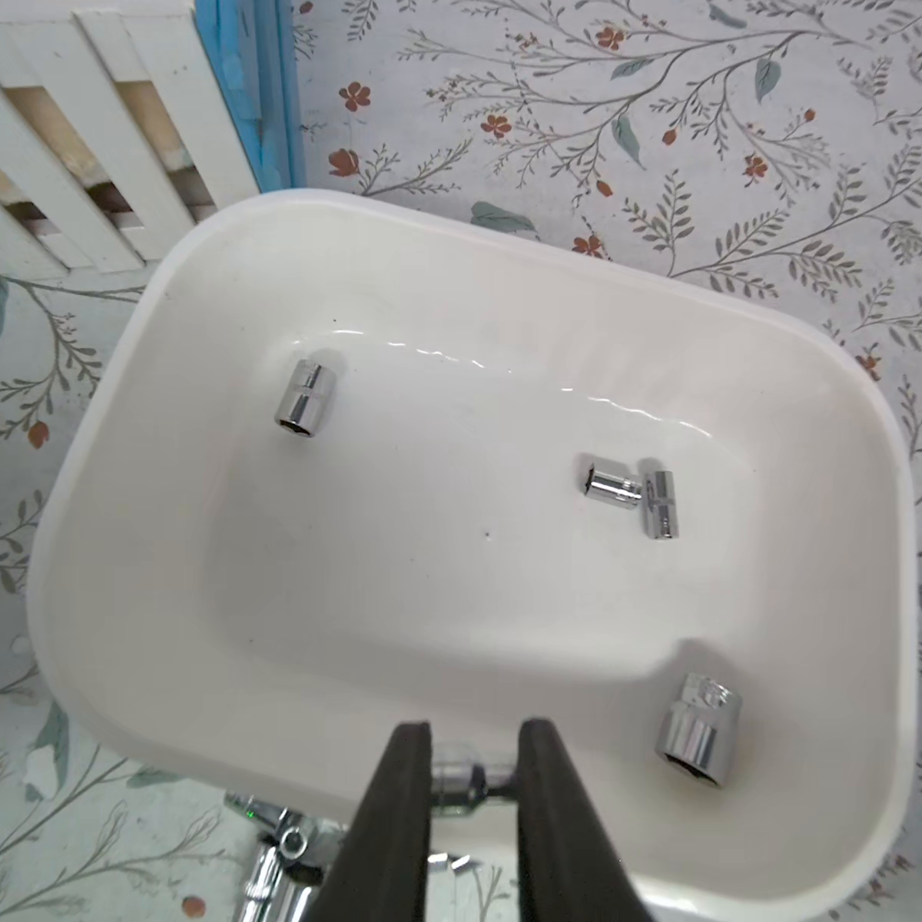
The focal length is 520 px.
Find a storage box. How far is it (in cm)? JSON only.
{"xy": [855, 447], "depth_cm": 18.8}
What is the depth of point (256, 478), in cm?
20.2
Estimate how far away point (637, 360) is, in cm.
20.8
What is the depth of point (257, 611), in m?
0.190
